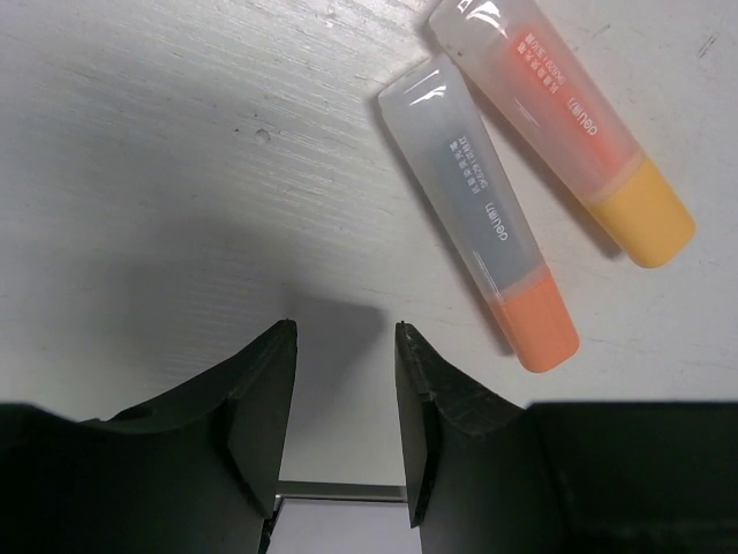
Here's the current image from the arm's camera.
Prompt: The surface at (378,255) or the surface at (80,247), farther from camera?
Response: surface at (378,255)

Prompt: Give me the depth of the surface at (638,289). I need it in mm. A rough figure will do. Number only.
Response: 185

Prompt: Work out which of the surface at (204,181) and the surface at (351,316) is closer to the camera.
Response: surface at (204,181)

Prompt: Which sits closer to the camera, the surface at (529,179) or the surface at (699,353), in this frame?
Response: surface at (529,179)

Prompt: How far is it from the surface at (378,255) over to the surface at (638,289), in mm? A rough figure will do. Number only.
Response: 115

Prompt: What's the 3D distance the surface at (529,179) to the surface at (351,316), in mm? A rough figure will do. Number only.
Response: 76

